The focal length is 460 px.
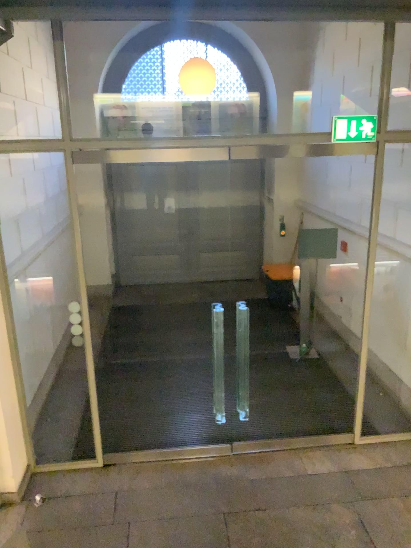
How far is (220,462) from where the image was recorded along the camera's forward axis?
4332 mm

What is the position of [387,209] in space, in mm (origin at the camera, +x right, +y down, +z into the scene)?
(1722, -548, 4328)

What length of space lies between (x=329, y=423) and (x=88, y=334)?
2.71 m

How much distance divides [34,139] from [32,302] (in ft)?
6.41

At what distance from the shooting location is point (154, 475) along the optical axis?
4.18 metres

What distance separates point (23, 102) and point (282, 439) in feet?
14.3

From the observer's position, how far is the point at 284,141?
3830mm

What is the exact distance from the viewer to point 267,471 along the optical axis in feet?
13.8

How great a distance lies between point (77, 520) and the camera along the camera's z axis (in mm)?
3688

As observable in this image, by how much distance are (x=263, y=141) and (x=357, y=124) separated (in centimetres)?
77

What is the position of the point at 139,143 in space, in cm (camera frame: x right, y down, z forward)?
(-53, -101, 373)

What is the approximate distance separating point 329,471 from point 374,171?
2.71m

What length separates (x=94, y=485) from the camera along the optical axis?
13.3 feet

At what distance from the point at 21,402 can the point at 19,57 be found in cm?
340

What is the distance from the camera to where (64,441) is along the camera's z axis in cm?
457

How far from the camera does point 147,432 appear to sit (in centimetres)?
476

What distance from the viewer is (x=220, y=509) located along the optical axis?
3787 mm

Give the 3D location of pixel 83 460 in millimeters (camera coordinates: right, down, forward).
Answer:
(-1145, 1817, 4344)
